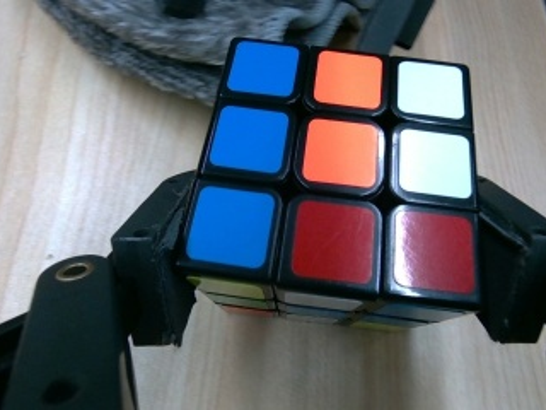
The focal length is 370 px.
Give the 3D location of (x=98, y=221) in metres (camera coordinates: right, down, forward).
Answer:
(-0.060, 0.006, 0.132)

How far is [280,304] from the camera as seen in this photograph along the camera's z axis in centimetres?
7.8

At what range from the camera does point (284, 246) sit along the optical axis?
0.063 metres

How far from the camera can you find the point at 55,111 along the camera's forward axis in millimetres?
152

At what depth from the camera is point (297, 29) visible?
5.87 inches

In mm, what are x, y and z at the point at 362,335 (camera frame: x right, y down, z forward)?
(28, 41, 114)

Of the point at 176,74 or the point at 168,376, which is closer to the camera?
the point at 168,376

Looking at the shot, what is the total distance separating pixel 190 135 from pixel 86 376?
112mm

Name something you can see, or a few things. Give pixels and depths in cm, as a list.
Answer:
- cube [336,163]: 6.7 cm

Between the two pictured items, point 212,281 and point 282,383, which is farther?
point 282,383

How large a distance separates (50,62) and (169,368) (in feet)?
0.446

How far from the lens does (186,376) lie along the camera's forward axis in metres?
0.111

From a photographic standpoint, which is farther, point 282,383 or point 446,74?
point 282,383

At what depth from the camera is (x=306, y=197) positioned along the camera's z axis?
66 millimetres

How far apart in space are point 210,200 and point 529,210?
5.8 cm

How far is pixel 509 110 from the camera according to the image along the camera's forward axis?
0.481 ft

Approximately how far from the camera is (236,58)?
0.077 meters

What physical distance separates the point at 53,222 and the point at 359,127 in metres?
0.114
